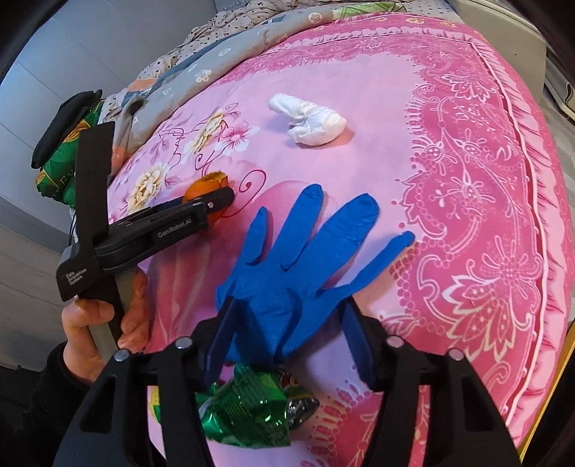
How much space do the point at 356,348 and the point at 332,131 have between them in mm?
175

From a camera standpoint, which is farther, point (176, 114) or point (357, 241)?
point (176, 114)

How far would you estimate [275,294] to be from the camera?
0.12 m

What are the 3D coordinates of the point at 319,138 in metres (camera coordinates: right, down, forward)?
(0.030, -0.099, 0.186)

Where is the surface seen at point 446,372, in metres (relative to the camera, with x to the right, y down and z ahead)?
(0.056, 0.045, 0.053)

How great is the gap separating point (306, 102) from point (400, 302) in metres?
0.20

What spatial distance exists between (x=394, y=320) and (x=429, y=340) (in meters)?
0.03

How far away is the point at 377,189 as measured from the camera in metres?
0.15

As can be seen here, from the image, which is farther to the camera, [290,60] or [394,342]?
[290,60]

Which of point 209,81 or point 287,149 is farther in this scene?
point 209,81

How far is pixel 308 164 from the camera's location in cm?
18.9

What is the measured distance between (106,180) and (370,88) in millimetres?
274

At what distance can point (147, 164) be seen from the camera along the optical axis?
36.3 cm

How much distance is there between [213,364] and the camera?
0.07 m

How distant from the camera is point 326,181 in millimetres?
172

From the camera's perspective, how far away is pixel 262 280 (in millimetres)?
135

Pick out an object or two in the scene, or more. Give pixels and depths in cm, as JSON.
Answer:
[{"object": "bedspread", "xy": [377, 90], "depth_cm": 18.9}, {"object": "blue glove", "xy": [306, 259], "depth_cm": 13.9}, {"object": "crumpled green foil wrapper", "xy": [252, 410], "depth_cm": 8.9}]

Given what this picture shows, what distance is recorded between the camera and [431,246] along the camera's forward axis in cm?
11.5
